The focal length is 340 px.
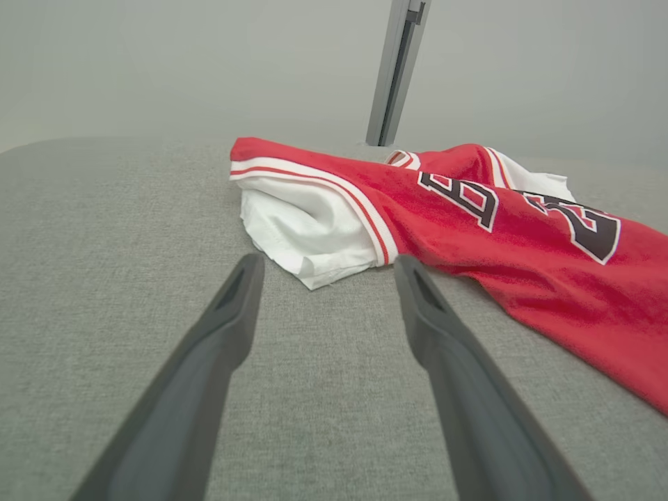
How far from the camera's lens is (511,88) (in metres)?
0.67

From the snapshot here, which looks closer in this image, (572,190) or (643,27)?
(572,190)

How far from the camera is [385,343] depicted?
199mm

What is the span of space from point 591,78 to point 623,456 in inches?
30.33

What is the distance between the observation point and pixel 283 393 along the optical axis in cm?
17.4

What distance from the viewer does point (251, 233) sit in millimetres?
242

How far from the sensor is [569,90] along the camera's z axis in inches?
26.52

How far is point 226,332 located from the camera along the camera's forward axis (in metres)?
0.08

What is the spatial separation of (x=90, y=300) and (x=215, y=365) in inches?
7.07

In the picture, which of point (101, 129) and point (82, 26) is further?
point (101, 129)

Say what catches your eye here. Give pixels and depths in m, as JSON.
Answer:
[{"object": "garment", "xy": [555, 264], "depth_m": 0.224}, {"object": "white sleeve", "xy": [304, 230], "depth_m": 0.234}]

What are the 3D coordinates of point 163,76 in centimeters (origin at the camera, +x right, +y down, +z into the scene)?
(-30.7, -31.2, 59.6)

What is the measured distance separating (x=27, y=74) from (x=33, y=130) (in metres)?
0.11

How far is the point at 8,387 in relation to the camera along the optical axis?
0.16m

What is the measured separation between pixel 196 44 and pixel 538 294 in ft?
2.09

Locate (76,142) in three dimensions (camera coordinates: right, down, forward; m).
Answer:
(-0.285, -0.120, 0.368)

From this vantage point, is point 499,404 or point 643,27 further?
point 643,27

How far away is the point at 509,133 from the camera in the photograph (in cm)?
73.2
